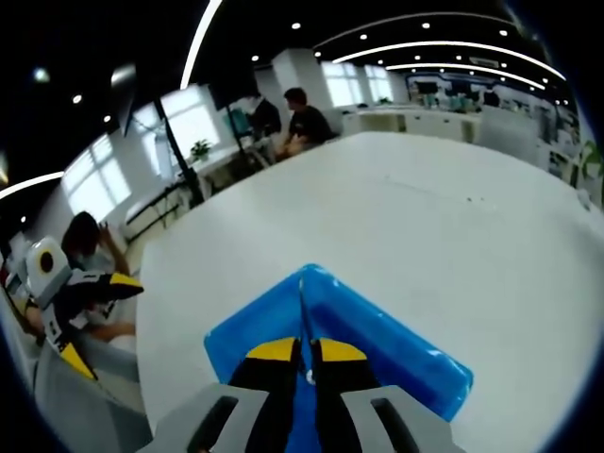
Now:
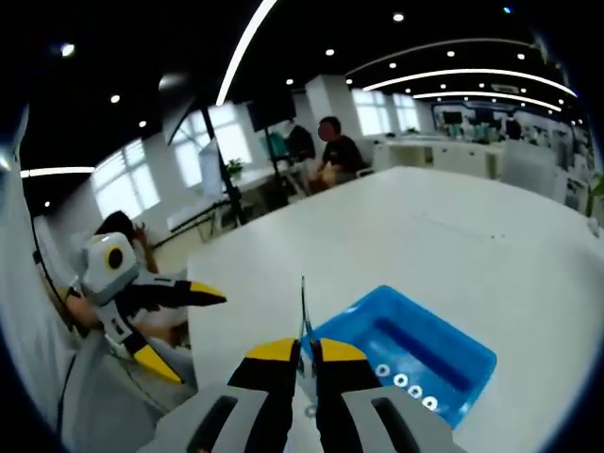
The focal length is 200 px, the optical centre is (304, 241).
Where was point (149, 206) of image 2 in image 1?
[121, 200]
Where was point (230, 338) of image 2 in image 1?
[167, 330]
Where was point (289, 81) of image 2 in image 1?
[254, 58]
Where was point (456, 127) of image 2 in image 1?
[431, 97]
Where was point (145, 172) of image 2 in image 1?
[114, 166]
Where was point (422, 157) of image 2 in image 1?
[395, 125]
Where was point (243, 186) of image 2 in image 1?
[209, 166]
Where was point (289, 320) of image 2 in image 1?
[220, 307]
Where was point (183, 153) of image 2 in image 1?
[149, 142]
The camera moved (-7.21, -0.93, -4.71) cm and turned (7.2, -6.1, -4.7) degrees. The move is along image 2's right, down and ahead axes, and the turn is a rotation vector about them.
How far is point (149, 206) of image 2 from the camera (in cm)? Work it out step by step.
Match in image 1: (121, 200)
Lens distortion: too large to triangulate
Depth ≈ 302.2 cm
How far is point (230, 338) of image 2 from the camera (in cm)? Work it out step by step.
Match in image 1: (167, 330)
Lens distortion: too large to triangulate
Depth ≈ 27.1 cm
